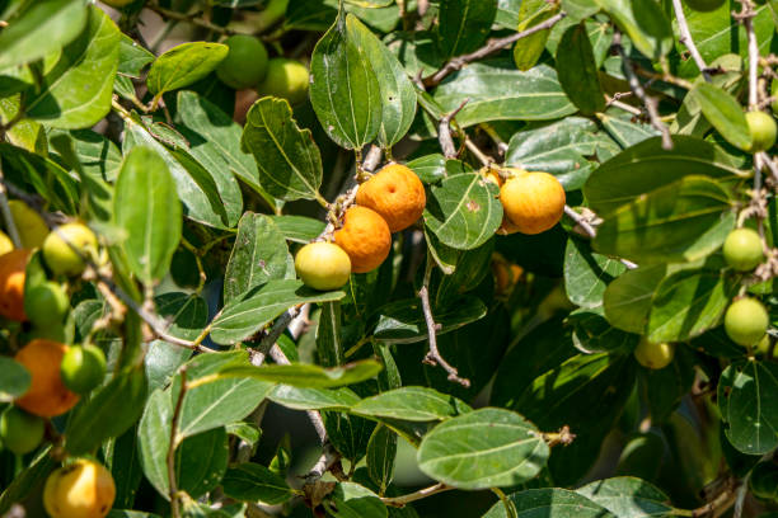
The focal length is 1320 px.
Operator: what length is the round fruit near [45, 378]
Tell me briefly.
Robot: The estimated length of the round fruit near [45, 378] is 0.8 inches.
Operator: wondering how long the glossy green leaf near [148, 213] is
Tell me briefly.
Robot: End to end, the glossy green leaf near [148, 213] spans about 1.4 inches.
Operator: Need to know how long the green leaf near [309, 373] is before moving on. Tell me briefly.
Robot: The longest side of the green leaf near [309, 373] is approximately 1.8 inches.
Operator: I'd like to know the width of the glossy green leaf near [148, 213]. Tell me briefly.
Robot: The glossy green leaf near [148, 213] is approximately 0.7 inches in width.
